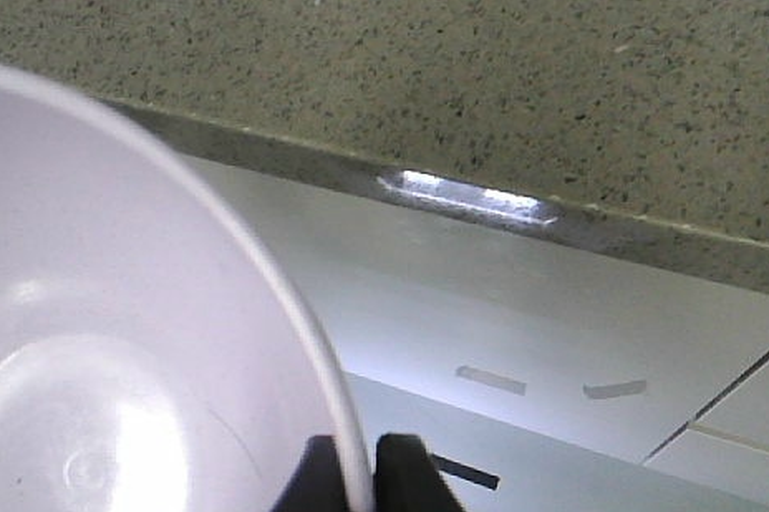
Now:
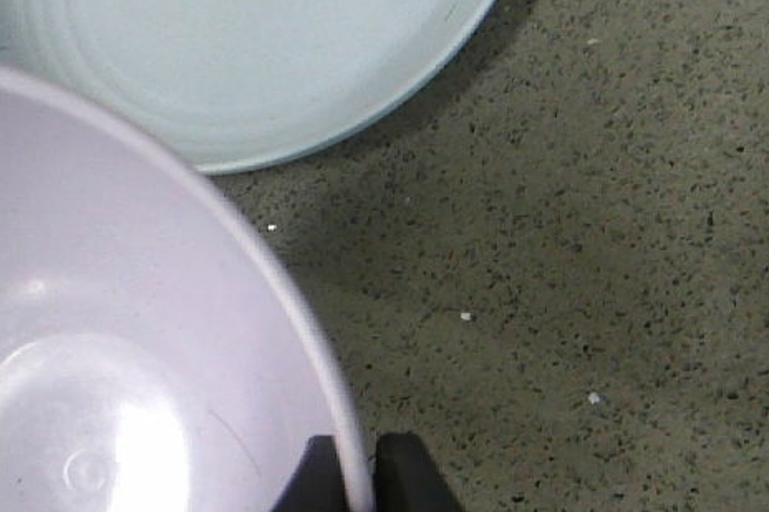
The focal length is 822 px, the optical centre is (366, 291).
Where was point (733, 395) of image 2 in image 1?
[767, 8]
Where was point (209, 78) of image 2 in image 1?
out of view
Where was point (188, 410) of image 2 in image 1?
moved
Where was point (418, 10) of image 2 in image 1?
out of view
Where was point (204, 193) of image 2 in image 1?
moved
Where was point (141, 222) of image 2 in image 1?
moved
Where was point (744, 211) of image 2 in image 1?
out of view
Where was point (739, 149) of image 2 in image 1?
out of view
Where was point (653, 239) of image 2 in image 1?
out of view
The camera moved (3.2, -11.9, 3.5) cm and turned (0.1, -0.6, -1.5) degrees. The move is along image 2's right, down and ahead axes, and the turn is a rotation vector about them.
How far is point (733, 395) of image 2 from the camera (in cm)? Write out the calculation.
Same point in image 1: (767, 8)
Lens distortion: small
Corrected for the turn = (767, 8) rotated by (-0.1, 0.6, 1.5) degrees = (785, 19)
Disparity in y = 19 - 395 = -376 px
Pixels from centre = 19 - 291 = -272 px
Depth = (focal length * move down - pixels from centre * move ahead) / disparity = (822 * (-11.9) - (-272) * 3.5) / (-376) = (-9781.8 - (-952)) / (-376) = -8829.8 / (-376) = 23.5 cm
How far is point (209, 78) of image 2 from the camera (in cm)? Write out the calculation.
Same point in image 1: out of view, so can't triangulate
Depth by eye ~ 29.7 cm
